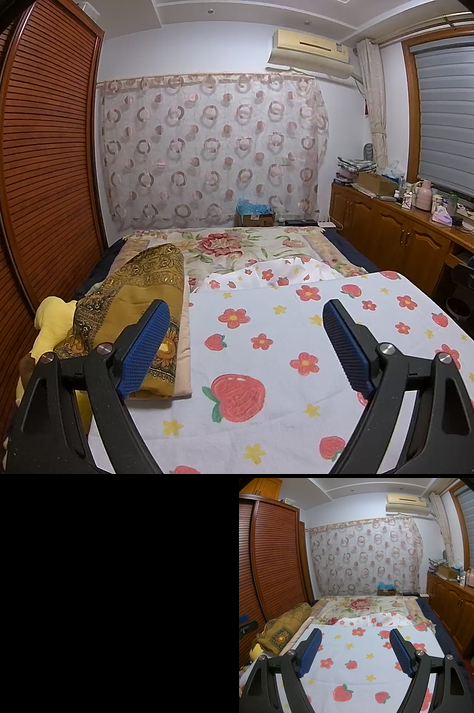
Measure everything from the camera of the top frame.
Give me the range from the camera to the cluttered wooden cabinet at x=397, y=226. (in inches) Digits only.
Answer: 52
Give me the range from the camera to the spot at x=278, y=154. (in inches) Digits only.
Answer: 81
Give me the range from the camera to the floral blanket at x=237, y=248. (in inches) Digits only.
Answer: 50
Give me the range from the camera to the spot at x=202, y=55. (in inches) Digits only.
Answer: 63
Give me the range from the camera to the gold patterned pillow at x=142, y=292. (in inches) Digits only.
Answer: 14
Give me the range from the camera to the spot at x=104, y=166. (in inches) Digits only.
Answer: 73
